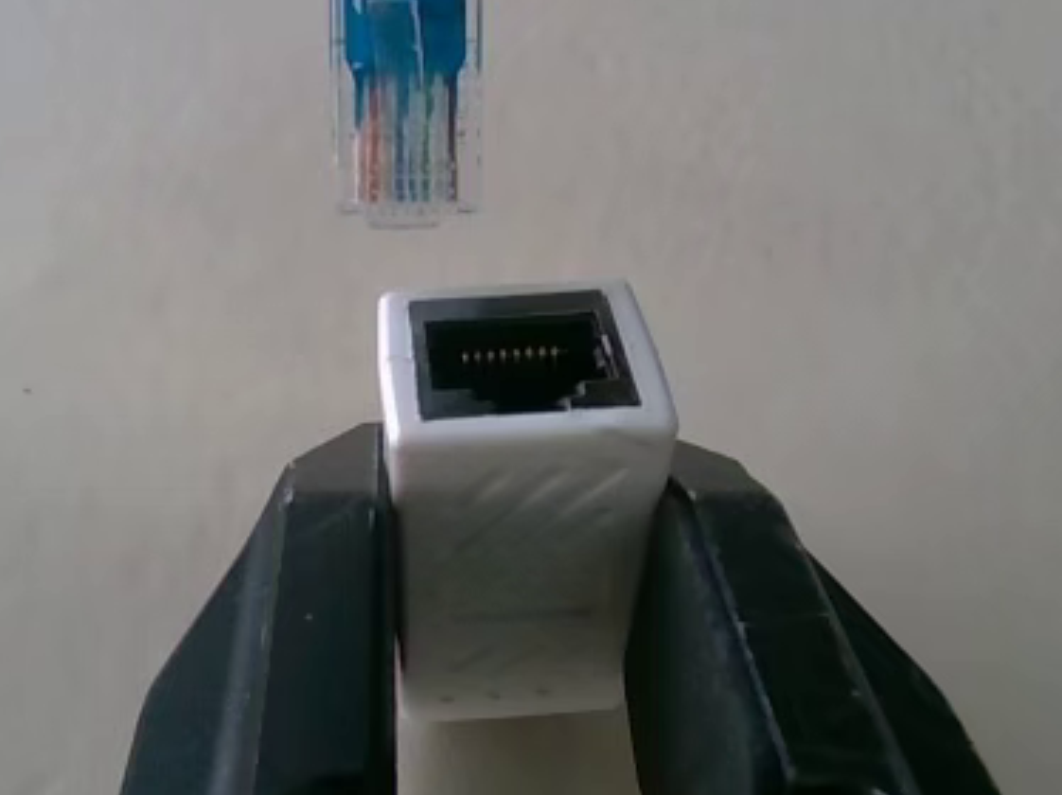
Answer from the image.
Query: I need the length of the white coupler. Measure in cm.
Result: Probably 3.6 cm.
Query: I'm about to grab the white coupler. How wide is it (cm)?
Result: About 1.9 cm, judging by the image.
